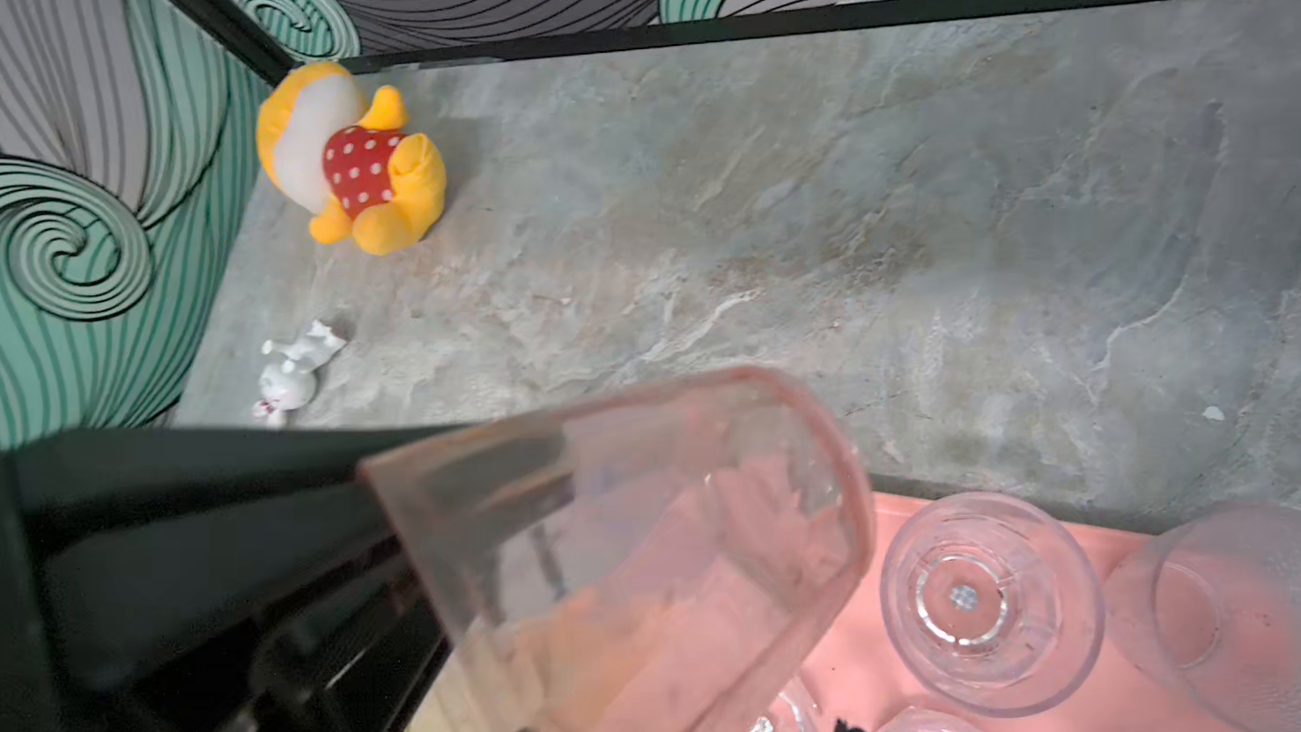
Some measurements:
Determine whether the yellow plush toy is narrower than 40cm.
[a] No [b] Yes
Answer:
b
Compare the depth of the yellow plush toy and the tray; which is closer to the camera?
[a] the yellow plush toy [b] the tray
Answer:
b
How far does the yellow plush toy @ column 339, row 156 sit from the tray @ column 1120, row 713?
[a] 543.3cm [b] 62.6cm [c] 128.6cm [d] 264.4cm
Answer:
b
